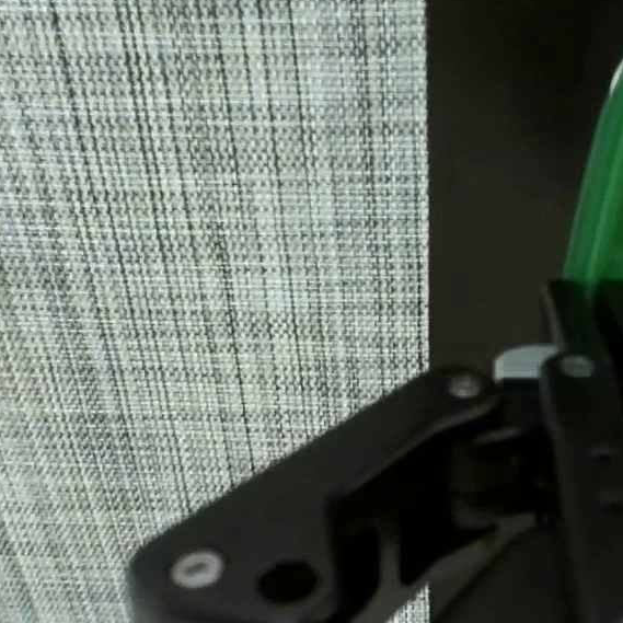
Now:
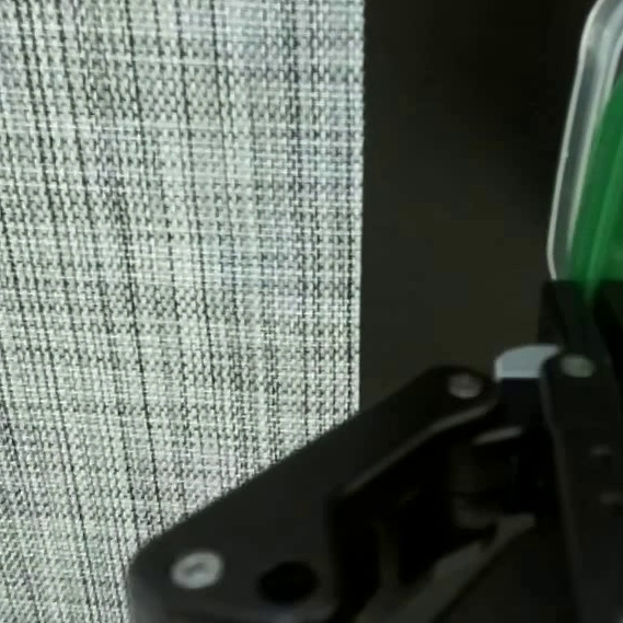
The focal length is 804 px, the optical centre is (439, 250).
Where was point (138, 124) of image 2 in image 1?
[235, 177]
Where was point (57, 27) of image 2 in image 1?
[166, 101]
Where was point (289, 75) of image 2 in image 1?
[363, 129]
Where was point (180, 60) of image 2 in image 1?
[270, 123]
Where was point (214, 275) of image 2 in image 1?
[302, 300]
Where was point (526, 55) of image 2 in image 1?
[567, 105]
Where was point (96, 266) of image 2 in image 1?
[201, 297]
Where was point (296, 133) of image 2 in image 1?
[370, 178]
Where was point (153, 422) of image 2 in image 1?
[251, 426]
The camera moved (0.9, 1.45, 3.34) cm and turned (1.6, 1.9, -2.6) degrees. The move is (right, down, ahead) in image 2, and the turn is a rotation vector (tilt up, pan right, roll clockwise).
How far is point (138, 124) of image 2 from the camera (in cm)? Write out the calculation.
In image 1: (235, 177)
Lens distortion: small
Corrected for the turn = (235, 177) rotated by (-1.6, -1.9, 2.6) degrees = (210, 189)
Disparity in x = 210 - 138 = 72 px
Pixels from centre = 210 - 439 = -229 px
Depth = (focal length * move right - pixels from centre * move ahead) / disparity = (804 * 0.9 - (-229) * 3.34) / 72 = (723.6 - (-764.86)) / 72 = 1488.46 / 72 = 20.7 cm
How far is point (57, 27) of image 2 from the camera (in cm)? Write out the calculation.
In image 1: (166, 101)
Lens distortion: small
Corrected for the turn = (166, 101) rotated by (-1.6, -1.9, 2.6) degrees = (144, 110)
Disparity in x = 144 - 57 = 87 px
Pixels from centre = 144 - 439 = -295 px
Depth = (focal length * move right - pixels from centre * move ahead) / disparity = (804 * 0.9 - (-295) * 3.34) / 87 = (723.6 - (-985.3)) / 87 = 1708.9 / 87 = 19.6 cm
